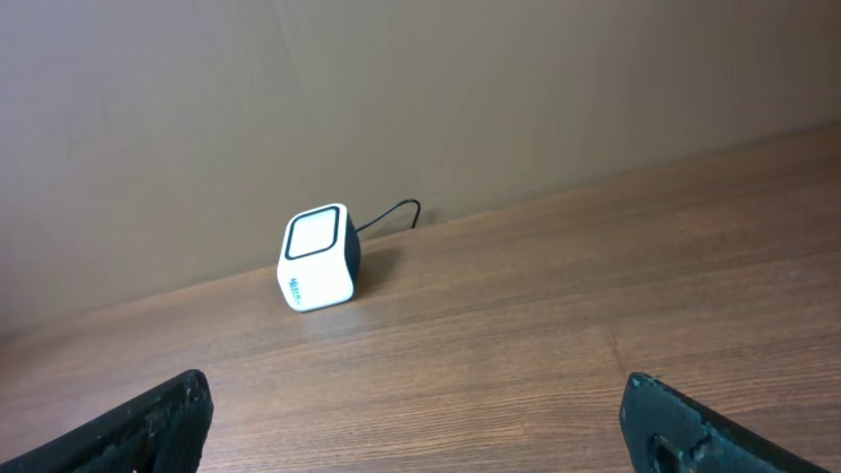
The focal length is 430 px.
* **the white barcode scanner offset from gripper (L/R):** left: 11.5 cm
* **the white barcode scanner forward offset from the gripper tips along the gripper's pointing direction:** 38.5 cm
